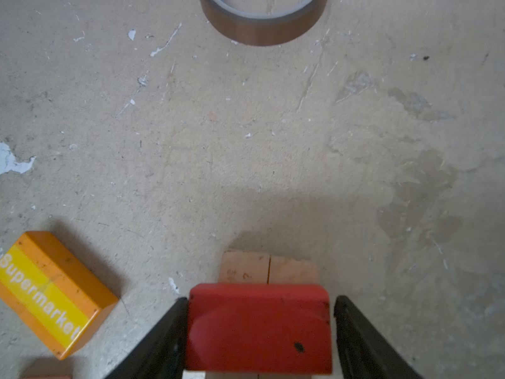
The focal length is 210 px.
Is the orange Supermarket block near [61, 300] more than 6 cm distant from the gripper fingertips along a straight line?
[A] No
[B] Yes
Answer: [B] Yes
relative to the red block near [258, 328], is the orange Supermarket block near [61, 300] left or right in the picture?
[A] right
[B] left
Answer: [B] left
